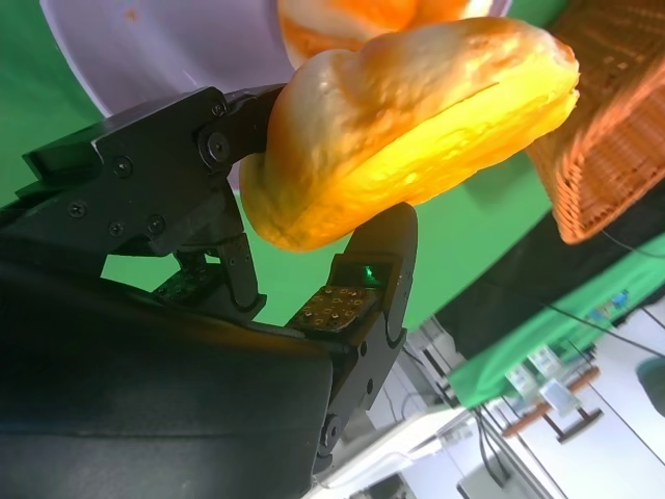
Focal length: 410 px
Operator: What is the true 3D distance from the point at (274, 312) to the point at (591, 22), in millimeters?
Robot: 284 mm
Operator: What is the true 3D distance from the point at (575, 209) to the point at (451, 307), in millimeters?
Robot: 575 mm
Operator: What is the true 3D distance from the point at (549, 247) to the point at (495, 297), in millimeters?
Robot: 139 mm
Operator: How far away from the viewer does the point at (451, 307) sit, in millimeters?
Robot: 827 mm
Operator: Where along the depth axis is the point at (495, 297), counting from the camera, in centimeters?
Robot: 79.8 cm
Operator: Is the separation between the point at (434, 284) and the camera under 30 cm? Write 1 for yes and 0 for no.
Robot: 0
